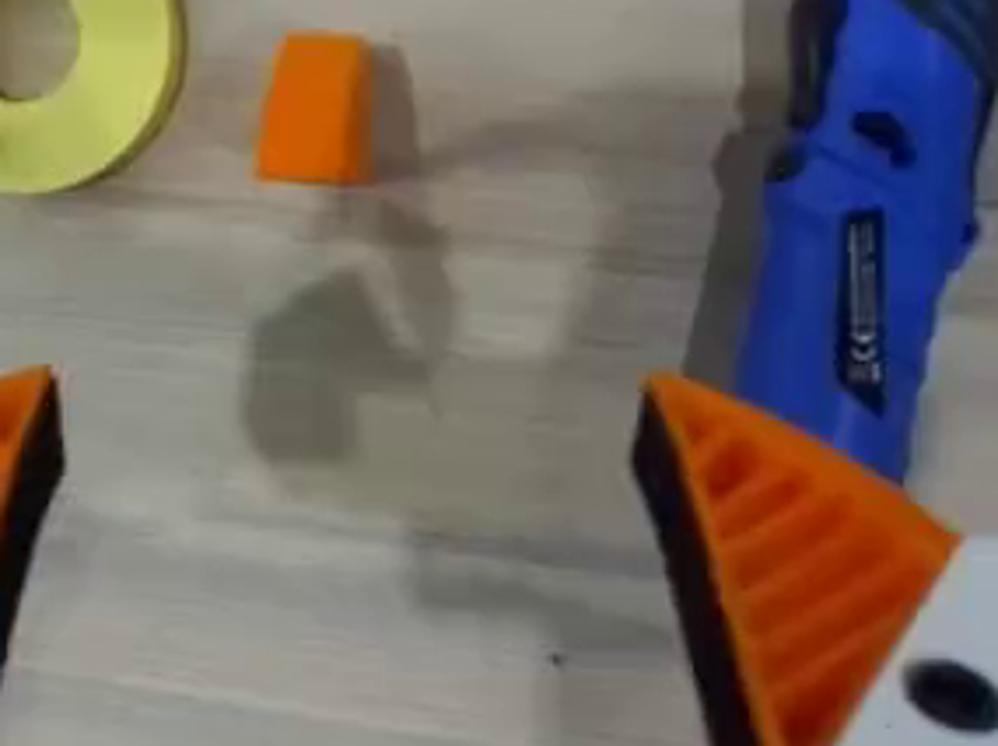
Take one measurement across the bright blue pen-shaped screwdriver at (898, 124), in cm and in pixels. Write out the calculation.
Actual size ≈ 5.0 cm
Endpoints: (787, 95), (983, 147)
Size in pixels = √((983 − 787)² + (147 − 95)²) = 203 px
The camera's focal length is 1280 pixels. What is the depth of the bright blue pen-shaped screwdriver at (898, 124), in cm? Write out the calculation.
Distance from the camera = focal length × actual size / size in pixels = 1280 × 5.0 / 203 = 31.5 cm
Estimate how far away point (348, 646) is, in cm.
39.0
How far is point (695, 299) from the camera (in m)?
0.370
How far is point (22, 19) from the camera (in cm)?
37.9
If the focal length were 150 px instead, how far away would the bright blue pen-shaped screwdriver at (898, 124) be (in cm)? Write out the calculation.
Distance from the camera = focal length × actual size / size in pixels = 150 × 5.0 / 203 = 3.7 cm
